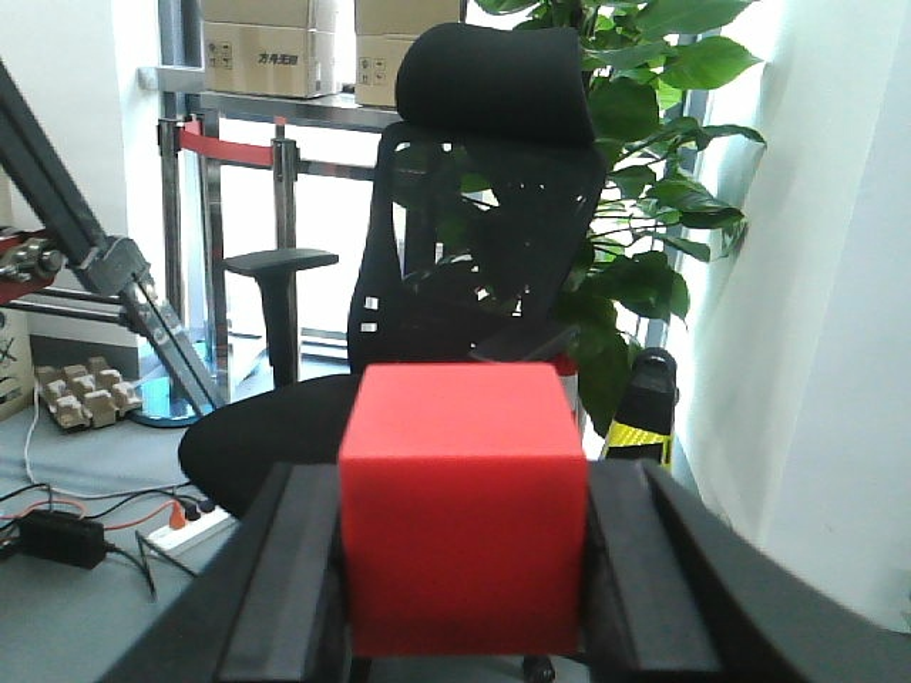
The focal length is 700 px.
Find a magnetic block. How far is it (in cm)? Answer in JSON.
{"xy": [464, 498], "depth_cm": 8.5}
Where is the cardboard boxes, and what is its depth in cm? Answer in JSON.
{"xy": [264, 54], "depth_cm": 168.4}
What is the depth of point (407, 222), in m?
1.36
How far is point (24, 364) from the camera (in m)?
2.10
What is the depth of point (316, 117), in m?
1.71
